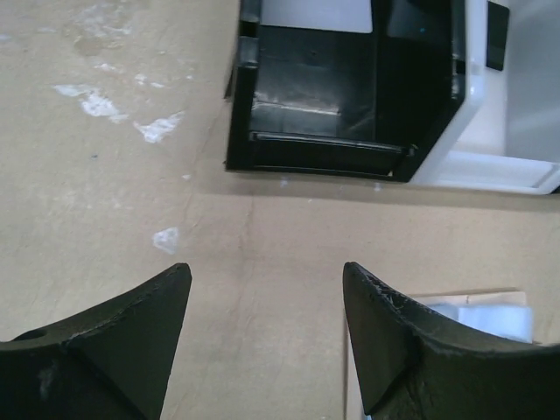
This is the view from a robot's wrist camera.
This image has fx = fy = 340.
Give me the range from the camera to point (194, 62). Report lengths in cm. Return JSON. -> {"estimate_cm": 21.9}
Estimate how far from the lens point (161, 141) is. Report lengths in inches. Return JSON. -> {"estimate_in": 8.4}
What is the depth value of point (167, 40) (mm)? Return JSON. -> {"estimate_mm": 215}
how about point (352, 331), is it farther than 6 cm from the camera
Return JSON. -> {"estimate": true}
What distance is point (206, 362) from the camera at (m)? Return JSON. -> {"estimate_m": 0.218}
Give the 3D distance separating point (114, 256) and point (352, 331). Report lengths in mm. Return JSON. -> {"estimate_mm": 151}
